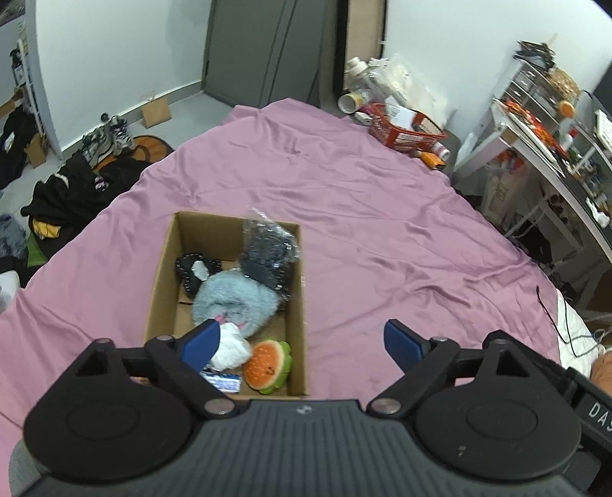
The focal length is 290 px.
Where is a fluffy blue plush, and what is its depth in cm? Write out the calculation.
Position in the image: (228, 297)
Edges: (200, 288), (263, 324)
Span in pixels = √((263 - 200)² + (324 - 288)²) = 73 px
True span ≈ 7.9 cm
Distance = focal length × true span / span in pixels = 290 × 7.9 / 73 = 31.4 cm
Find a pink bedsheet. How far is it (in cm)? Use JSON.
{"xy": [394, 244], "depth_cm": 46.9}
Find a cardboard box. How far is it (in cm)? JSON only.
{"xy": [213, 235], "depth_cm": 33.9}
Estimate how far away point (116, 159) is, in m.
0.981
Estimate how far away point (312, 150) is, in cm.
54.3
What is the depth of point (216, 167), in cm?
47.6
